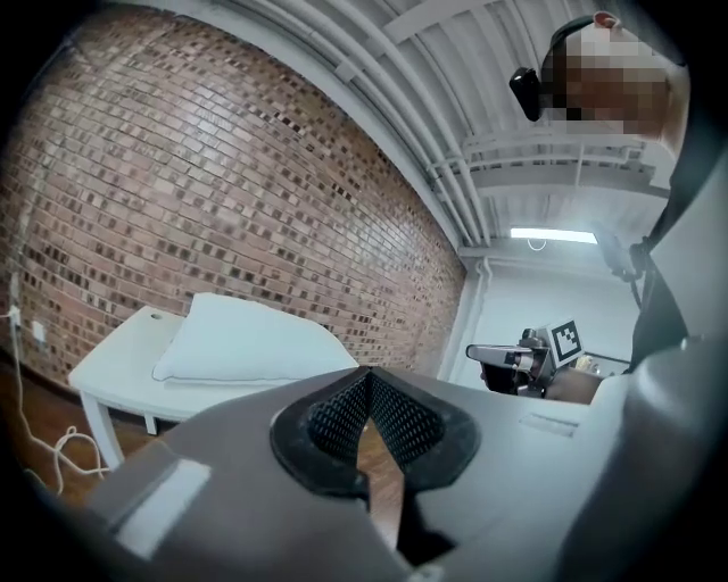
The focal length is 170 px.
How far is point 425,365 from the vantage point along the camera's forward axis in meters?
2.519

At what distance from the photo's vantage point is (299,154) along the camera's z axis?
828mm

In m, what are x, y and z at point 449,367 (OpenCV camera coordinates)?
(1.637, 1.570, 2.963)

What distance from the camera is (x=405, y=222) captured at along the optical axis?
1.585 m

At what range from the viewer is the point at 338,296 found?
1.196 meters

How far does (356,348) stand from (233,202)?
4.314 feet

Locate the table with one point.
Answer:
(115, 381)

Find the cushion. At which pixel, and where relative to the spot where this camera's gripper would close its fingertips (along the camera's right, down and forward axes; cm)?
[245,342], offset (-37.0, 11.4, 33.2)

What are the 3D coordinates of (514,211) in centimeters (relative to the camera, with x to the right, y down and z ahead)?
(214.4, -108.4, 189.3)

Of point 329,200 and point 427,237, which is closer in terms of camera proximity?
point 329,200

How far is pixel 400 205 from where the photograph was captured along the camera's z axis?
150.0 cm

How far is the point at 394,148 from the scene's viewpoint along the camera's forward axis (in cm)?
131.1

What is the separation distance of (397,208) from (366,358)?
1.407 metres

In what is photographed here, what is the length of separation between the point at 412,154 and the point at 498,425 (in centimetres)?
209.4

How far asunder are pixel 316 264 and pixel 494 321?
2981 mm

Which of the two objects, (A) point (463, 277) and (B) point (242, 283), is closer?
(B) point (242, 283)

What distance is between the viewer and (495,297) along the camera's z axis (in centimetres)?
257.9

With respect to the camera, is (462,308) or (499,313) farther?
(462,308)

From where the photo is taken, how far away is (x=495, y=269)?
267.4 centimetres
